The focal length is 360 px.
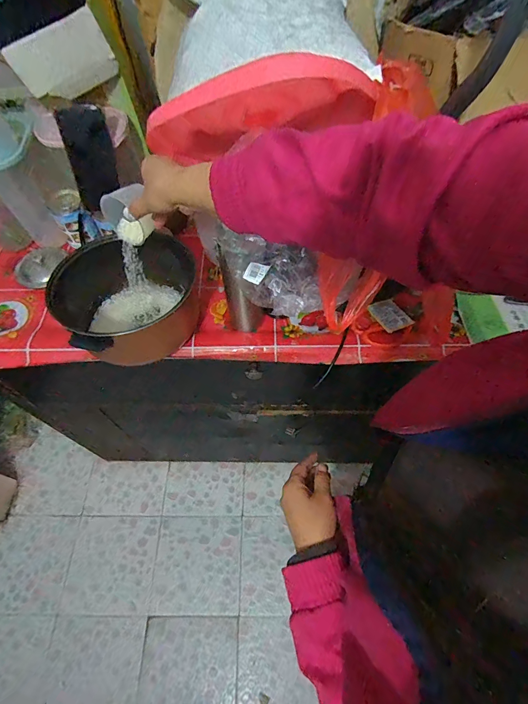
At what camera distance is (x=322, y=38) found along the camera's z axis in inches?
18.04

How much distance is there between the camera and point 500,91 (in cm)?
53.3

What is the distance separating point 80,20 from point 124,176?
217mm

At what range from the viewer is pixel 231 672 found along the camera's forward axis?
1.073 meters

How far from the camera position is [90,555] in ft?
4.195

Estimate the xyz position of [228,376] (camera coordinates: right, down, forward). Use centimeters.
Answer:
(-8.3, 5.8, 83.8)

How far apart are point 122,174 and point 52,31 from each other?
206mm

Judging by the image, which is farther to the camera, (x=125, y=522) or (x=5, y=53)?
(x=125, y=522)

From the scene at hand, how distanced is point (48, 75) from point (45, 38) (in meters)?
0.044

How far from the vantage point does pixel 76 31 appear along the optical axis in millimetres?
510

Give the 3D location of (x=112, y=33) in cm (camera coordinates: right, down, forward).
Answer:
(-23.6, -49.5, 55.4)

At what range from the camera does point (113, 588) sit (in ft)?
3.988

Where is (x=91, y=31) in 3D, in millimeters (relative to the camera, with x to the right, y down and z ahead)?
(-249, -462, 515)

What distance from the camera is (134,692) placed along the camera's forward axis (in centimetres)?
105.4

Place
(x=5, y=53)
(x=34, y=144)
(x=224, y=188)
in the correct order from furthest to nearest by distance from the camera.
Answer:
(x=34, y=144), (x=5, y=53), (x=224, y=188)

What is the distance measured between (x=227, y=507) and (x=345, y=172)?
4.156ft

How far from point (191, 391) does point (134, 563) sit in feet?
2.647

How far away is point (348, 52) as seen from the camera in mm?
457

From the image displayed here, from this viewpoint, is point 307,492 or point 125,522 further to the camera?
point 125,522

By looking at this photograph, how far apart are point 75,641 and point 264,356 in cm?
123.3

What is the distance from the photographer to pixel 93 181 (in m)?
0.654

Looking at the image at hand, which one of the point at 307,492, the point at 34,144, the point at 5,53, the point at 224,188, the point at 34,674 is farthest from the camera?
the point at 34,674
